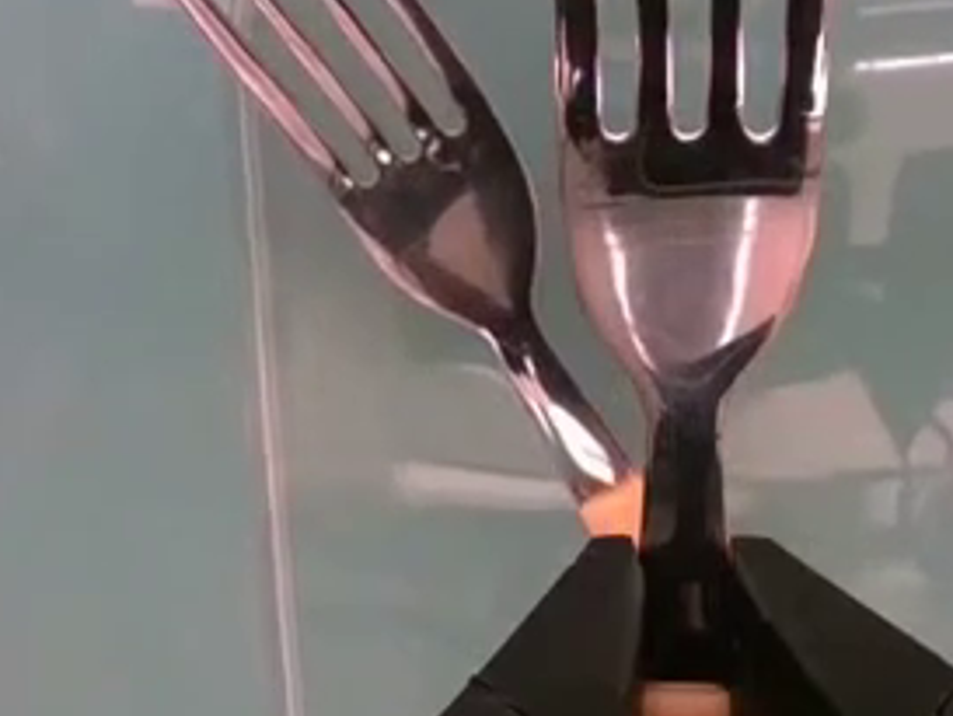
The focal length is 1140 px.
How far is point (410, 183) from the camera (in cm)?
15.0
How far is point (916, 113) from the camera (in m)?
0.159
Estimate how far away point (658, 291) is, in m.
0.105
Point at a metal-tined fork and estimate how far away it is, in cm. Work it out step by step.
Location: (692, 204)
Edge pixels: (570, 230), (811, 230)
Apparent size = 811 − 570 = 241 px
True size ≈ 2.2 cm
Depth = focal length × true size / apparent size = 1140 × 2.2 / 241 = 10.4 cm
